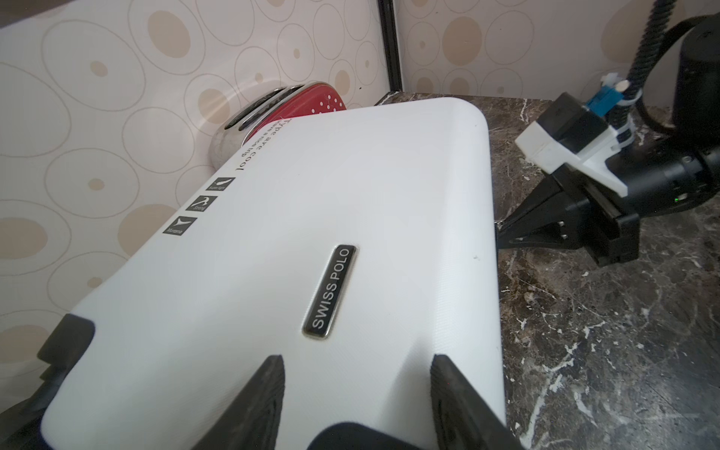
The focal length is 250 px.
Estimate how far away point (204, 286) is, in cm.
16.2
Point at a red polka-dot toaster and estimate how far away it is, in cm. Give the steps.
Position in the image: (308, 99)
Edge pixels: (210, 146), (333, 88)
Size in pixels = √((333 − 210)² + (146 − 88)²) = 136 px
True size ≈ 25.0 cm
Distance from the camera = focal length × true size / size in pixels = 250 × 25.0 / 136 = 46.0 cm
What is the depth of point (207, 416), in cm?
11.3
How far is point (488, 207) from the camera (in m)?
0.160
